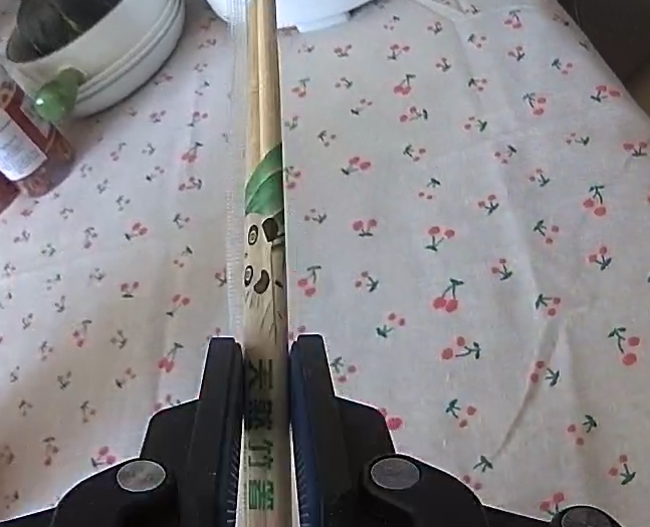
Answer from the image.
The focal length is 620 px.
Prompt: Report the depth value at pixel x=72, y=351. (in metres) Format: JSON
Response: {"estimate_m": 0.352}

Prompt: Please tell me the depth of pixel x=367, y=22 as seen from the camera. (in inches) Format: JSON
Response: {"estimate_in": 16.5}

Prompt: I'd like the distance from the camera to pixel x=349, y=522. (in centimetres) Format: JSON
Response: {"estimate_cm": 7.7}

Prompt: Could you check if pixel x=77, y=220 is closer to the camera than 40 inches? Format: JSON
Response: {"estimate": true}

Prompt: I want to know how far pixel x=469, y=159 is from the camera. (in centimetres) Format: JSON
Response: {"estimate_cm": 32.4}

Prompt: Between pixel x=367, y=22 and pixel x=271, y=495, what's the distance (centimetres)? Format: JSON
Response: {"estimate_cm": 37.6}

